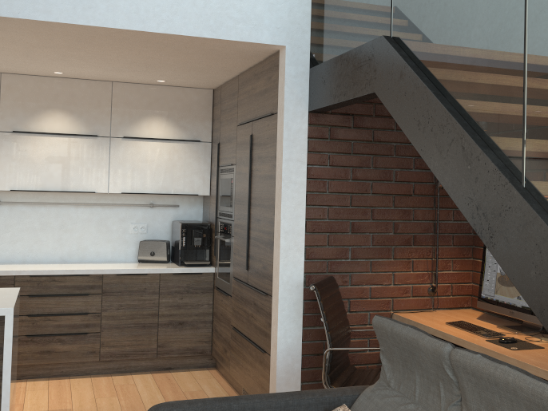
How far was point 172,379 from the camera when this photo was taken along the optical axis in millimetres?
5739

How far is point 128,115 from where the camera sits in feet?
20.0

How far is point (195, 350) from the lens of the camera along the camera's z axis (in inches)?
238

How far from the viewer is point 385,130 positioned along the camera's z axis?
4.52m

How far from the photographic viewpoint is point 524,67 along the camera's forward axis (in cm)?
237

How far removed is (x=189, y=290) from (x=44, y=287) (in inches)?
44.6

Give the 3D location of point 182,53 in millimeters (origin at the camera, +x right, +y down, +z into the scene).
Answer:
(-601, -1005, 4664)

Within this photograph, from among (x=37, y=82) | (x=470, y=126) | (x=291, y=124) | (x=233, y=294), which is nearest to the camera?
(x=470, y=126)

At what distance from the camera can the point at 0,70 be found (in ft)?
18.7

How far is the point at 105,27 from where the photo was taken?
13.1 ft

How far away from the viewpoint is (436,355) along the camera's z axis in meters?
2.54

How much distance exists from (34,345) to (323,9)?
343 centimetres

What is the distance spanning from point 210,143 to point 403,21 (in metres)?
3.28

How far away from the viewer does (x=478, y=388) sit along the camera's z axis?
232cm

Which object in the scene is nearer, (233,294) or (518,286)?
(518,286)

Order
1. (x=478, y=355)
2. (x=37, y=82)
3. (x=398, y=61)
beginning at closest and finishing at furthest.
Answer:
(x=478, y=355)
(x=398, y=61)
(x=37, y=82)

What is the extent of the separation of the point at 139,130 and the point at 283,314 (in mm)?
2510

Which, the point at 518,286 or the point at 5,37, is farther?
the point at 5,37

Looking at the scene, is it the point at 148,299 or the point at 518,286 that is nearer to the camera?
the point at 518,286

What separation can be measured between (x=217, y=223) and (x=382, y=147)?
1966 millimetres

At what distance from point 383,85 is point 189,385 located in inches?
126

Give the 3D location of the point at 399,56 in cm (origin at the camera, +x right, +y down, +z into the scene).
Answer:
(57, -68, 317)

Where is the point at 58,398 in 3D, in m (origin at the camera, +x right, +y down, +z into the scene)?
(-1.51, 1.36, 5.20)
